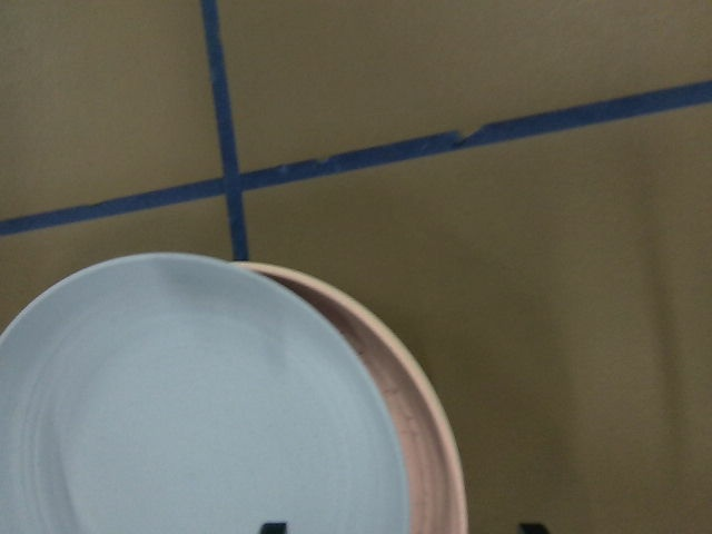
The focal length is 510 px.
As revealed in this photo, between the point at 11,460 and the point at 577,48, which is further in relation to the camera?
the point at 11,460

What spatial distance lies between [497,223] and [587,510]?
14.3 centimetres

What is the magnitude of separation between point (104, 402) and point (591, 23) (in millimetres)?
310

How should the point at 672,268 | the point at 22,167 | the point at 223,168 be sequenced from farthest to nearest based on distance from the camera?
the point at 22,167 > the point at 223,168 > the point at 672,268

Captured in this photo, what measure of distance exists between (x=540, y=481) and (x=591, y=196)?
0.139m

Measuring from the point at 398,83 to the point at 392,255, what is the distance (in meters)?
0.087

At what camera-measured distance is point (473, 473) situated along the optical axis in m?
0.256

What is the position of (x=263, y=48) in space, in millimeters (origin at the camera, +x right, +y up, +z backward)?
(-51, 118, -280)

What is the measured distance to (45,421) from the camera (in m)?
0.273

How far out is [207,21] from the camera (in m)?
0.288

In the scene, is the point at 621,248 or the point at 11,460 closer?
the point at 621,248

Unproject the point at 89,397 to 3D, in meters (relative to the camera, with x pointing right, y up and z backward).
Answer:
(-0.144, -0.071, -0.275)

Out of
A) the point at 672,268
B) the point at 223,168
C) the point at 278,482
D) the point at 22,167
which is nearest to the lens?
the point at 672,268

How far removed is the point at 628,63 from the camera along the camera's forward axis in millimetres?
235

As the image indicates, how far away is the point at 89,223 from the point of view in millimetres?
310

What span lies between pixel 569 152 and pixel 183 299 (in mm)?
202

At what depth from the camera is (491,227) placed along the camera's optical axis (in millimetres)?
252

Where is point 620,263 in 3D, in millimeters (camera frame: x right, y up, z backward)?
(122, 1, -238)

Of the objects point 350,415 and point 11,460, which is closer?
point 350,415

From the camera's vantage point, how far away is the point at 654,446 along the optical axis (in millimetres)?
235

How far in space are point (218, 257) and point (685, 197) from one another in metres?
0.234

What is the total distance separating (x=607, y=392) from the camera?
0.240 m

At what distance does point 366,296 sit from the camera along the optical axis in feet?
0.879
